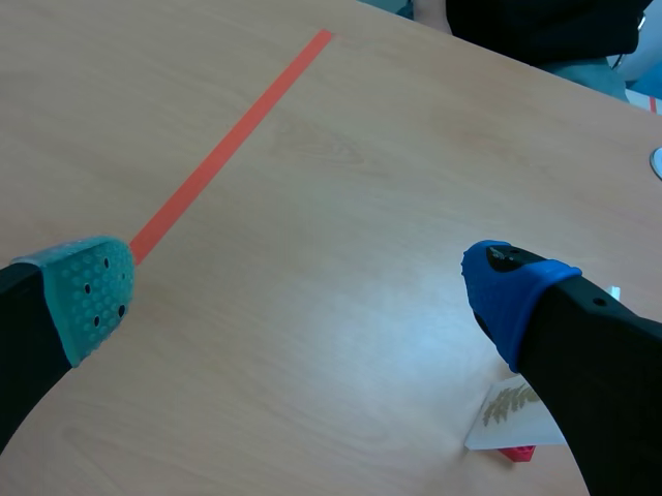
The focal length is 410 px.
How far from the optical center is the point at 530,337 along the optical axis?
92 millimetres

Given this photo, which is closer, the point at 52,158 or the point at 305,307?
the point at 305,307

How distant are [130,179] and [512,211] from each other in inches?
15.26

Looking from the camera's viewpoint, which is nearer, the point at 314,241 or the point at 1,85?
the point at 314,241

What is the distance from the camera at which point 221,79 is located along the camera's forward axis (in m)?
0.47

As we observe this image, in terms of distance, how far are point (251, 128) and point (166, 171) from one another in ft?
0.34

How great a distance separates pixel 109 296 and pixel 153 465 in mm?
231

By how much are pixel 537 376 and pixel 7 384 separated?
4.27 inches

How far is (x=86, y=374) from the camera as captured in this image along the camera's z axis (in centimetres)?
29.7

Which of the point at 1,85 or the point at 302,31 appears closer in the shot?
the point at 1,85

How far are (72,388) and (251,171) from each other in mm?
240

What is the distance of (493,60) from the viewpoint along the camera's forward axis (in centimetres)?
56.2

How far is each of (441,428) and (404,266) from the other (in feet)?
0.46

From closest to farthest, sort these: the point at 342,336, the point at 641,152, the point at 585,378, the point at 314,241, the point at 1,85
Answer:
the point at 585,378
the point at 342,336
the point at 314,241
the point at 1,85
the point at 641,152

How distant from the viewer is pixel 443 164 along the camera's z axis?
0.45 meters

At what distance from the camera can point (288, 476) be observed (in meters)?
0.28

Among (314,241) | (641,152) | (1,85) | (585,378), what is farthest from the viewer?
(641,152)

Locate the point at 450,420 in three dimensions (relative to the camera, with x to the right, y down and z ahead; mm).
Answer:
(88, 136, 313)

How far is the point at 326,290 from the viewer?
0.35 metres

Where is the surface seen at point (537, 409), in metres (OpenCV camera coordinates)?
(0.114, 0.094, 0.229)

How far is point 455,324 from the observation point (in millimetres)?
354

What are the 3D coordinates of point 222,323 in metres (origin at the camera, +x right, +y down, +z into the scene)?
(-0.093, 0.064, 0.329)

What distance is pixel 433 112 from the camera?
1.610 ft
